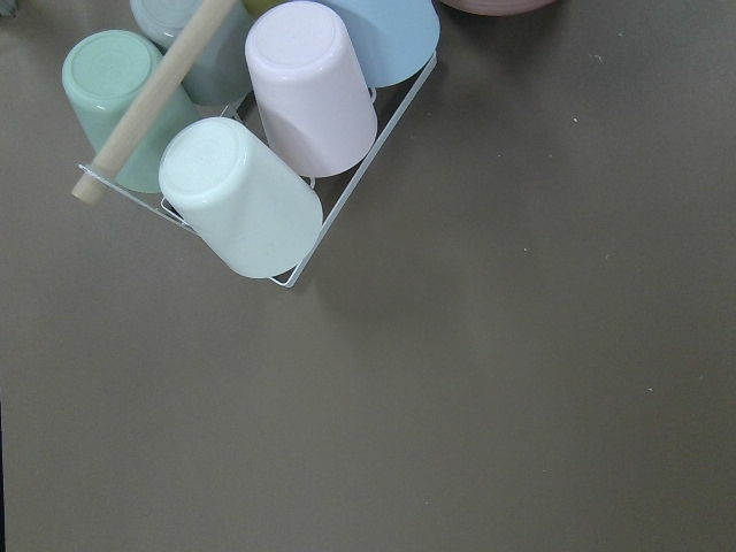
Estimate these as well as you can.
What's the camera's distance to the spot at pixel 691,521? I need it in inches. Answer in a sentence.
The depth of the spot at pixel 691,521 is 14.5 in.
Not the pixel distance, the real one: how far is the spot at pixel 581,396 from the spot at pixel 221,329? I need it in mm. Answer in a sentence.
The distance separating the spot at pixel 581,396 and the spot at pixel 221,329 is roughly 283 mm.
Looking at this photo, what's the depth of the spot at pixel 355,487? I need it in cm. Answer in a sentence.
From the viewpoint of this photo, the spot at pixel 355,487 is 40.4 cm away.
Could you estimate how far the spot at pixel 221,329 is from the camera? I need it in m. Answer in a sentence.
The spot at pixel 221,329 sits 0.437 m from the camera.
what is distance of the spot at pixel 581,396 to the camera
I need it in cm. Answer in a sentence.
From the viewpoint of this photo, the spot at pixel 581,396 is 39.1 cm away.
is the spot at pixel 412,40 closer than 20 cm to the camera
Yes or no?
No.
